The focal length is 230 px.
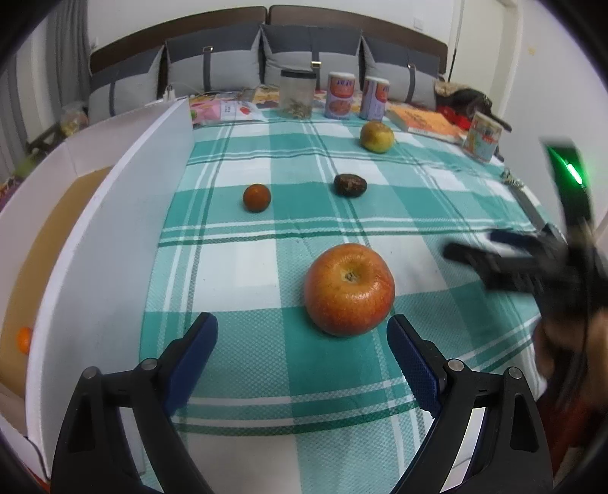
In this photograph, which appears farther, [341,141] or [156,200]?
[341,141]

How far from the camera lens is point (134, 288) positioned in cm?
15.9

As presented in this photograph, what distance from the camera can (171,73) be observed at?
0.870 meters

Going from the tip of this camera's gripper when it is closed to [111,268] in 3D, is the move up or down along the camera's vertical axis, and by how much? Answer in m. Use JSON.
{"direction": "up", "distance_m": 0.023}

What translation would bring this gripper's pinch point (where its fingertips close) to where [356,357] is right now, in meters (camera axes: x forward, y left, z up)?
(0.029, -0.042, -0.044)

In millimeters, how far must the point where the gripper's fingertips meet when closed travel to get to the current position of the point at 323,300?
20

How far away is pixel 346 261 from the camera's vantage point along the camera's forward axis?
0.501 feet

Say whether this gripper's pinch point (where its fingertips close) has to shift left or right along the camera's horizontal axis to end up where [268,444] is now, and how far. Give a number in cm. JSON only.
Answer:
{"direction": "left", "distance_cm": 2.1}

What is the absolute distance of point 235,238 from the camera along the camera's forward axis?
23.2 centimetres

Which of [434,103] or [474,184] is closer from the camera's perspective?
[474,184]

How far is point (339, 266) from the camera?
153 mm

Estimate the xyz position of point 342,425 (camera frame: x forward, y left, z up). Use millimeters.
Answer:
(126, -28, -118)

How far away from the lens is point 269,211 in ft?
0.854

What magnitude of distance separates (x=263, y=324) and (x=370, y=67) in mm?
1494

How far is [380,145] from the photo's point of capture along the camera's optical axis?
0.365 metres

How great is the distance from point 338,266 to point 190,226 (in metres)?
0.175

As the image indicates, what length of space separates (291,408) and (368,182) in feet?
0.956

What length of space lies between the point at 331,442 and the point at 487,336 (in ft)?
0.584

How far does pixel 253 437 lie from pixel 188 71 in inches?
56.86

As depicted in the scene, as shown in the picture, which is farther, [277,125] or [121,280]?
[277,125]

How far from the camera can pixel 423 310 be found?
0.187 m

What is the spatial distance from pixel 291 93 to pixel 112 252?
0.487m

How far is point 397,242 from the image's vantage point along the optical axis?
9.46 inches

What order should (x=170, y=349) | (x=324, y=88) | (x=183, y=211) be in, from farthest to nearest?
(x=324, y=88)
(x=183, y=211)
(x=170, y=349)

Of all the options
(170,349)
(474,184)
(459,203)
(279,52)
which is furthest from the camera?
(279,52)

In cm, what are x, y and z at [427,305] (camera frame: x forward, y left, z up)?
(19.1, -11.7, -5.0)

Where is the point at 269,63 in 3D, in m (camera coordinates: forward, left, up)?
(0.964, 0.172, 1.022)
